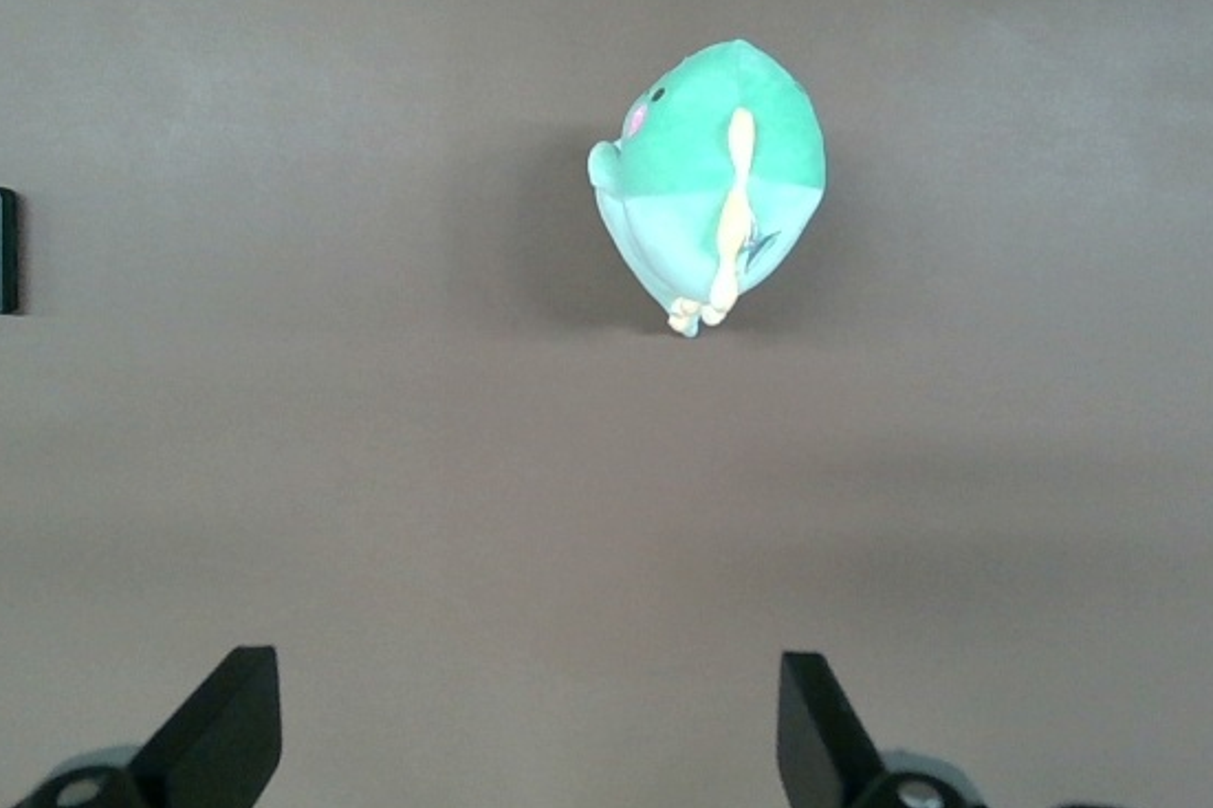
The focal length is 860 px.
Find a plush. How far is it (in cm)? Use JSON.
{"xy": [707, 188], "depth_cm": 39.8}
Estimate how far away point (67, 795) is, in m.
0.106
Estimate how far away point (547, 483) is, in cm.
60.4
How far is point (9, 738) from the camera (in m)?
0.631
